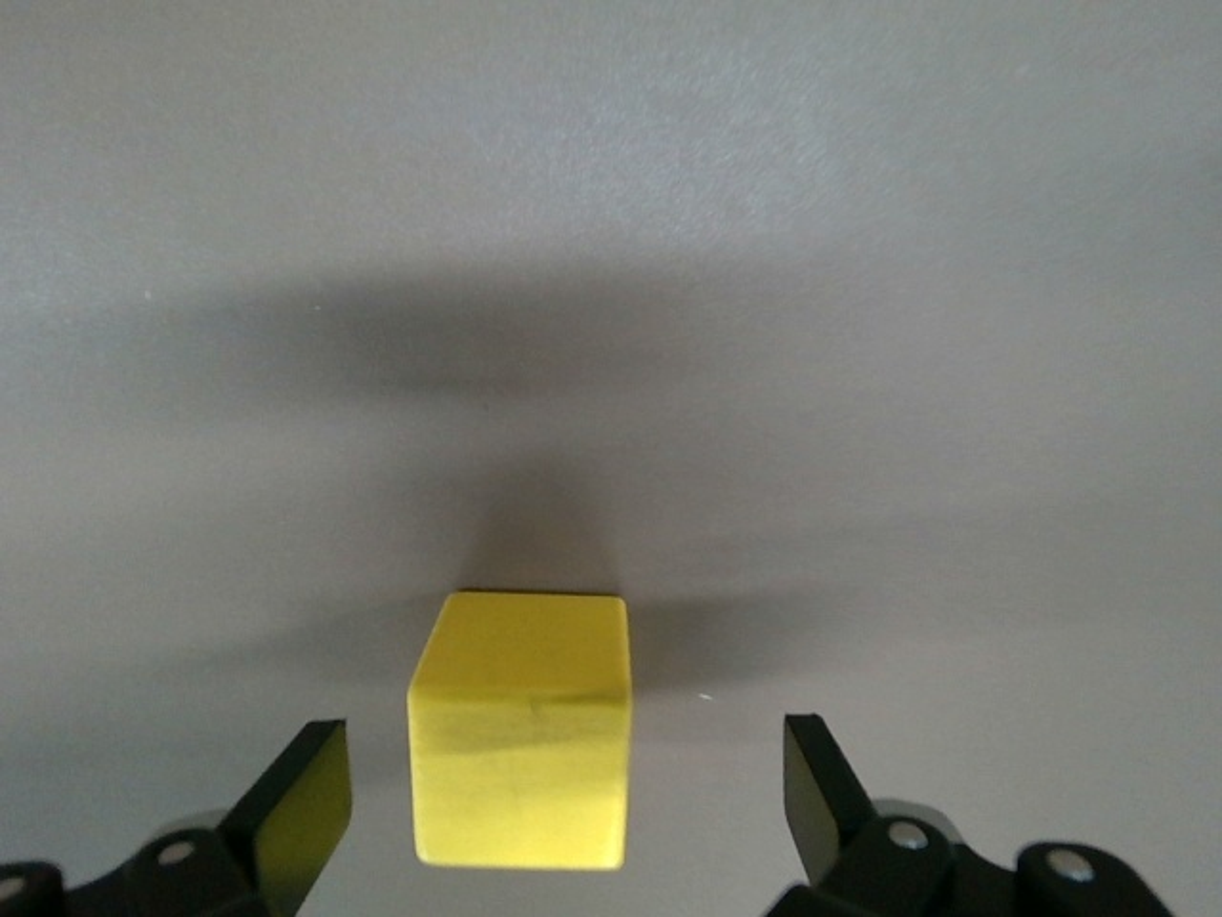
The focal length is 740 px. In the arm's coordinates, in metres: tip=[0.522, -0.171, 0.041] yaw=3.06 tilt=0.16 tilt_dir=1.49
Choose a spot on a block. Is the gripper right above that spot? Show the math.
Block: at (520, 696)
Where the gripper would land: (566, 730)
Gap right in the picture ≈ -0.010 m
Gap up in the picture ≈ 0.009 m
Picture right, in the arm's axes = (cos(yaw), sin(yaw)) = (cos(3.06), sin(3.06)) = (-0.997, 0.082)
Picture up, in the arm's axes = (-sin(yaw), cos(yaw)) = (-0.082, -0.997)
Move = gap right × picture right + gap up × picture up = -0.010 × (-0.997, 0.082) + 0.009 × (-0.082, -0.997) = (0.009, -0.010) m
New position = tip + move = (0.522, -0.171) + (0.009, -0.010) = (0.531, -0.181) m
Length of the move = √(0.009² + (-0.010)²) = 0.013 m
Lined up (within 0.02 m)? 0.013 < 0.02, so yes
